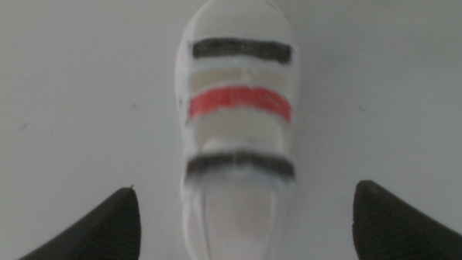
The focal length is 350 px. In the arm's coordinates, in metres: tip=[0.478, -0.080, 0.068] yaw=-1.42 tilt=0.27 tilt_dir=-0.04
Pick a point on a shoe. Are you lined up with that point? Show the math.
Shoe: pixel (236, 113)
Going straight down, the gripper lands at: (243, 179)
Error right in the picture ≈ -0.002 m
Error up in the picture ≈ 0.029 m
Picture right, in the arm's axes = (cos(yaw), sin(yaw)) = (cos(-1.42), sin(-1.42)) = (0.150, -0.989)
Picture up, in the arm's axes = (-sin(yaw), cos(yaw)) = (0.989, 0.150)
Move = error right * picture right + error up * picture up = -0.002 * (0.150, -0.989) + 0.029 * (0.989, 0.150) = (0.028, 0.006) m
New position = tip + move = (0.478, -0.080) + (0.028, 0.006) = (0.506, -0.074) m
Length of the move = sqrt(0.028^2 + 0.006^2) = 0.029 m
Lined up (within 0.02 m)? 0.029 >= 0.02, so no
